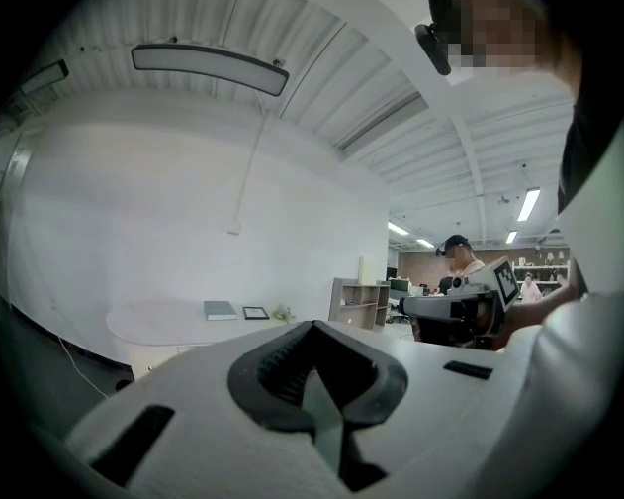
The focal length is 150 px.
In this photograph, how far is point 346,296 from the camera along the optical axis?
1.626 meters

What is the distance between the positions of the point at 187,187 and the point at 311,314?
152.2 cm

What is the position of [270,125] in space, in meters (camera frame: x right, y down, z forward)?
(-0.422, -1.268, 1.232)

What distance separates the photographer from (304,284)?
4.462 feet

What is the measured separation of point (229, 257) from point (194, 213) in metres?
0.432

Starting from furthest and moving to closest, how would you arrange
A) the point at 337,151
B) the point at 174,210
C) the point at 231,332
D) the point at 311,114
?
the point at 337,151 → the point at 311,114 → the point at 174,210 → the point at 231,332

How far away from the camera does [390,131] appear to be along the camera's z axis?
112.9cm

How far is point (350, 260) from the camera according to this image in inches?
66.68

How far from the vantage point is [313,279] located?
1.420m

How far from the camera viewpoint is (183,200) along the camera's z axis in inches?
34.34

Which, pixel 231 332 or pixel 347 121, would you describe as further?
pixel 347 121

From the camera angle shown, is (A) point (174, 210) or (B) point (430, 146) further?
(B) point (430, 146)

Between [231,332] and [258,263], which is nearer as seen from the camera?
[231,332]

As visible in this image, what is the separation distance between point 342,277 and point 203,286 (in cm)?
132.5

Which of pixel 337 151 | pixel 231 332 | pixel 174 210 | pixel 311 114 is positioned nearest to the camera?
pixel 231 332

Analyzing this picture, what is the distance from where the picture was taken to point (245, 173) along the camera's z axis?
1.120 meters

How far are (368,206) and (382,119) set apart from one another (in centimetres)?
107.4

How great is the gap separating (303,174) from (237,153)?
2.114 ft

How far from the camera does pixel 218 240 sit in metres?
1.005

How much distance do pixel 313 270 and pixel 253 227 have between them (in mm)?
681

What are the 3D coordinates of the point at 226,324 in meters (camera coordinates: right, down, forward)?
(-0.467, 0.412, 0.707)

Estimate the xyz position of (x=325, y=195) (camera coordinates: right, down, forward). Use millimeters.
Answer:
(149, -580, 1543)

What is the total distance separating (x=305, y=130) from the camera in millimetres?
1445
